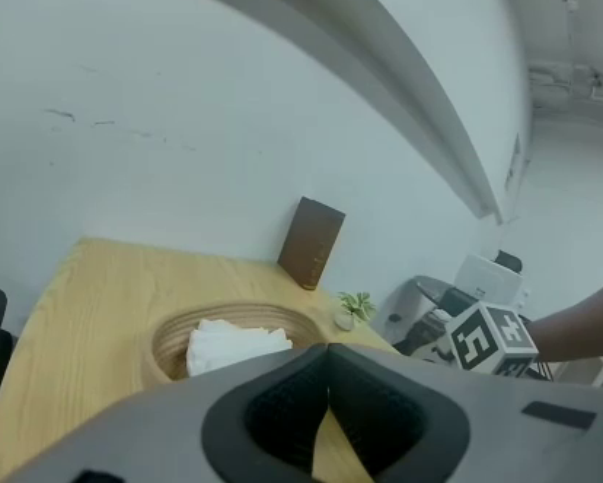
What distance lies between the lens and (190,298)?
0.367 metres

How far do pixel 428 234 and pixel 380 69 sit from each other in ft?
3.093

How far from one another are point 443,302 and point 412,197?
0.506m

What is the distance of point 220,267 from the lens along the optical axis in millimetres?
525

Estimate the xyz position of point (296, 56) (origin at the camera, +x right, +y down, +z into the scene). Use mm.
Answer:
(-22, -475, 468)

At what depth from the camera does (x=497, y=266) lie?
0.789 meters

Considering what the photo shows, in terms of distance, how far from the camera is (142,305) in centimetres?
29.8

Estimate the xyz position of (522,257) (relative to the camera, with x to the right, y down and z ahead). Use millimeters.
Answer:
(2512, 190, 1822)

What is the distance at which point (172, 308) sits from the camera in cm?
32.4

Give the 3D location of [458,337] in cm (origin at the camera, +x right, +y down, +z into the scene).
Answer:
(17.5, 11.1, 20.2)

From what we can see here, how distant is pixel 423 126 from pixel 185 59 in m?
0.913

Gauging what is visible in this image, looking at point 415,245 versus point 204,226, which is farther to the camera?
point 415,245

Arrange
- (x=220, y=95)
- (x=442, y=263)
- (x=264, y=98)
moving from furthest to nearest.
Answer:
1. (x=442, y=263)
2. (x=264, y=98)
3. (x=220, y=95)

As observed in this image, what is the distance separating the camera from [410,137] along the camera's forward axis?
800 millimetres

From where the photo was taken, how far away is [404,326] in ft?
5.052

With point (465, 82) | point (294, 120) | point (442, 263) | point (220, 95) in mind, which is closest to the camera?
point (220, 95)

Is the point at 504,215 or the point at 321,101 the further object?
the point at 504,215

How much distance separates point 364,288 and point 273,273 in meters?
0.584

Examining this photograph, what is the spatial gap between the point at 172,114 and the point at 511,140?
2265mm

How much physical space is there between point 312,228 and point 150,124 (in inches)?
17.65

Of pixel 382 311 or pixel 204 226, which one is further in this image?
pixel 382 311

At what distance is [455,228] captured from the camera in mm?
1404

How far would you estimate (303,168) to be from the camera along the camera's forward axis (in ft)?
2.013
